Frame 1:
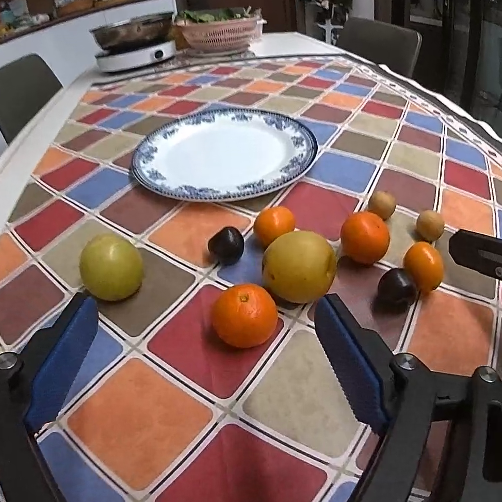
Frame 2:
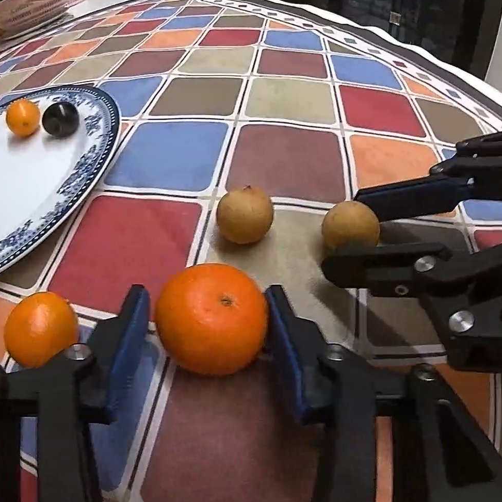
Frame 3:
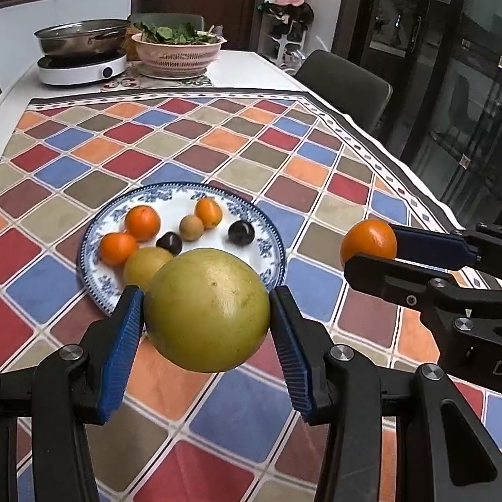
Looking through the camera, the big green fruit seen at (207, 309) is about 9.4 cm away.
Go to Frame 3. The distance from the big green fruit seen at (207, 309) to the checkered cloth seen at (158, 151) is 43.5 cm.
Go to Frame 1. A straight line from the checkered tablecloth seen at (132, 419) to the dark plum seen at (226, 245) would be 13.9 cm long.
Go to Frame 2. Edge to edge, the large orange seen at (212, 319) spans 3.8 cm.
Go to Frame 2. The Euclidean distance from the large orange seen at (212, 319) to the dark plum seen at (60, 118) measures 19.3 cm.
